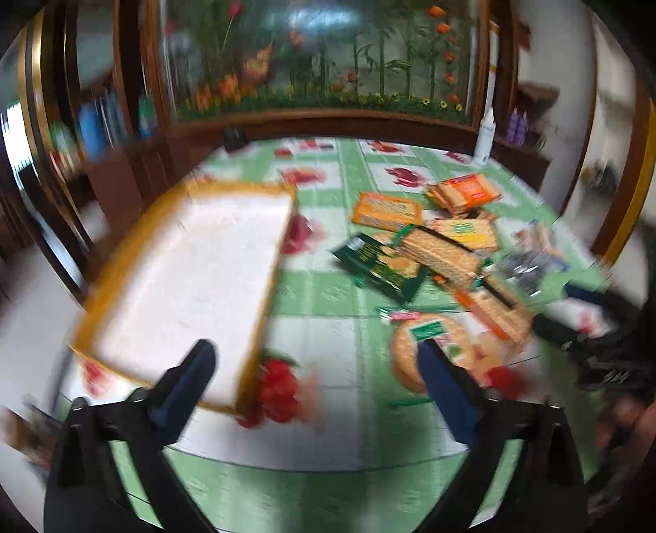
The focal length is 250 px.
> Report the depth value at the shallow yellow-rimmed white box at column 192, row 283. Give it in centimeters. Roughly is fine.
27 centimeters
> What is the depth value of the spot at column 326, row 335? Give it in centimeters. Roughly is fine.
22 centimeters
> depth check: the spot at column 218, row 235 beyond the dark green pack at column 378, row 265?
yes
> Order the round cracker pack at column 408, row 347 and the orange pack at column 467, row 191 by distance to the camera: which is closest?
the round cracker pack
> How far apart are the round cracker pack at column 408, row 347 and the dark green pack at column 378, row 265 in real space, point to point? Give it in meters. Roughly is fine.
0.09 meters
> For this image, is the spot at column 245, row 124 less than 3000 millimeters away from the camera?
yes
